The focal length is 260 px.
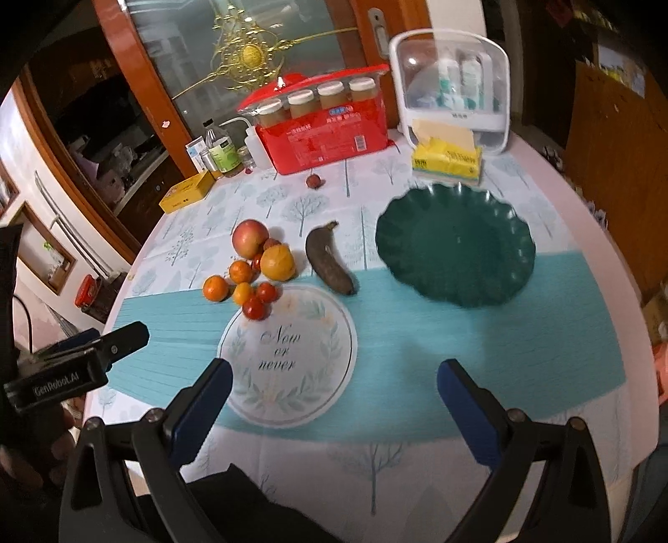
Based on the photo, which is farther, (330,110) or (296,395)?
(330,110)

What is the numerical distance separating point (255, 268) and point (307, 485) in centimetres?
32.8

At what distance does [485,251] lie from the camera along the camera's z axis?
31.8 cm

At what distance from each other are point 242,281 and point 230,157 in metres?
0.47

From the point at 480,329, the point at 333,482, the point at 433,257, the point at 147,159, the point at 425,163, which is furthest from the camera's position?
the point at 147,159

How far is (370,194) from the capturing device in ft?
1.50

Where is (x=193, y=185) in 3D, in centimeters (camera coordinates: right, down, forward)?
(-42.6, -30.8, 63.7)

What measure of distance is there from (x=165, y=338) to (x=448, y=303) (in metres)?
0.47

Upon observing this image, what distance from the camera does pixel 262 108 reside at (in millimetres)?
425

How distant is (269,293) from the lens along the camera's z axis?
357mm

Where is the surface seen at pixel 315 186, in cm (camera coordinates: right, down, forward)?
(-4.0, -21.2, 50.3)

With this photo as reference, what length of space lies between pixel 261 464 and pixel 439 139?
589mm

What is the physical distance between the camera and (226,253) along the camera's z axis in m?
0.47

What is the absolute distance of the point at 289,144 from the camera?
0.50 meters

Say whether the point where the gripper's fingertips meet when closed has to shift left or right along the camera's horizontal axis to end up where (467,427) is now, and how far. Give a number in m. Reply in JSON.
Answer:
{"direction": "right", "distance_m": 0.050}

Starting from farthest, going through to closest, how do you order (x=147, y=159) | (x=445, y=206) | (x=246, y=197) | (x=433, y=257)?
(x=147, y=159)
(x=246, y=197)
(x=445, y=206)
(x=433, y=257)

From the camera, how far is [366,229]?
0.41 m

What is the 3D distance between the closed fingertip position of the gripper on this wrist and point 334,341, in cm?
18.5

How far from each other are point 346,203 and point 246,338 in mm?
296

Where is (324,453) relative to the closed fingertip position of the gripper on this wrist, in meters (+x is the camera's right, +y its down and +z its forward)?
(-0.013, 0.144, 0.107)

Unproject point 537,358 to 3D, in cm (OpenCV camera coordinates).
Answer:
(24.3, 8.4, 22.5)

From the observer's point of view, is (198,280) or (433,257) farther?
(198,280)

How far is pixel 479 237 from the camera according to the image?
33.3 cm

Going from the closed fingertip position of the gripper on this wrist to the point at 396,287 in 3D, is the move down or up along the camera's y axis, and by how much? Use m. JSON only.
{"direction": "up", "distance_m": 0.037}

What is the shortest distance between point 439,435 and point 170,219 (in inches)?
33.22

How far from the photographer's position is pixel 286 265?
361 millimetres

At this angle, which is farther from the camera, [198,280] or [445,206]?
[198,280]
